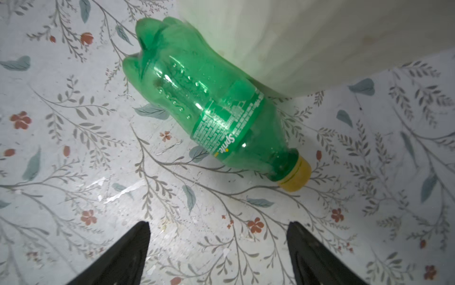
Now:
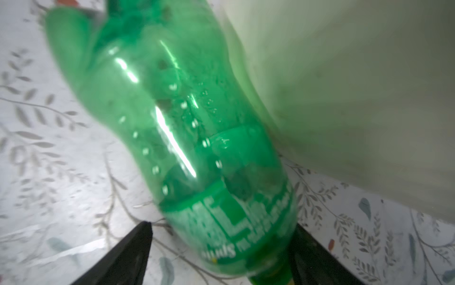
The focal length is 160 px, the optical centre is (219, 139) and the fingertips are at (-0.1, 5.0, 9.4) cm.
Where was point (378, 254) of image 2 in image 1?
[370, 155]
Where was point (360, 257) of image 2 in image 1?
[351, 161]
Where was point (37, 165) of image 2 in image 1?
[95, 141]
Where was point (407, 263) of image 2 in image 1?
[405, 158]
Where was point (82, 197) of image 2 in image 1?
[124, 155]
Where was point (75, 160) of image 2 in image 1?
[114, 133]
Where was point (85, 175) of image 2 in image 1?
[122, 141]
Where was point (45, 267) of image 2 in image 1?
[114, 202]
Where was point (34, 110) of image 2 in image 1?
[86, 109]
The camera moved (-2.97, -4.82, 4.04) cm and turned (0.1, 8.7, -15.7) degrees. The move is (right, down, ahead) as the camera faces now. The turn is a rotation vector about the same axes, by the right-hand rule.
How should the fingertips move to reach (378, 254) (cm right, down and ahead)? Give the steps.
Same point in image 1: (370, 155)
Lens distortion: small, but non-square pixels can throw off triangulation
Depth ~ 15.7 cm
Right of the camera ~ 15.7 cm
Down from the camera ~ 10.6 cm
Offset = (right, down, depth) - fingertips = (15.7, 10.6, 15.7) - (-0.1, 5.0, 9.4) = (15.8, 5.6, 6.3) cm
Is that point where the fingertips would close? no
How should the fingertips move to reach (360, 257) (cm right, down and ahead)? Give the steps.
Same point in image 1: (351, 161)
Lens distortion: small, but non-square pixels can throw off triangulation
Depth ~ 15.2 cm
Right of the camera ~ 13.4 cm
Down from the camera ~ 10.5 cm
Offset = (right, down, depth) - fingertips = (13.4, 10.5, 15.2) - (-0.1, 5.0, 9.4) = (13.5, 5.5, 5.8) cm
Is that point where the fingertips would close? no
